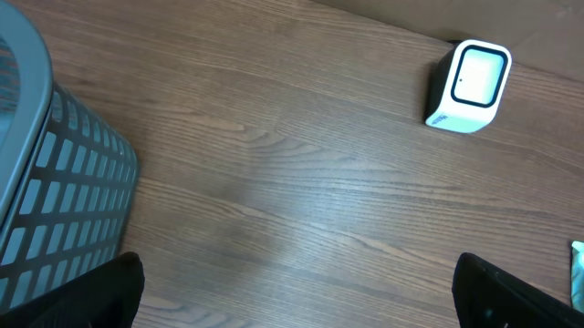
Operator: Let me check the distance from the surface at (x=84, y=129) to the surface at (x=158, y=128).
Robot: 7.9 inches or so.
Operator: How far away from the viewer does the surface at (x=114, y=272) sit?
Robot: It's about 3.2 inches away.
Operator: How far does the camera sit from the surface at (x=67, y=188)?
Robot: Roughly 10.1 inches.
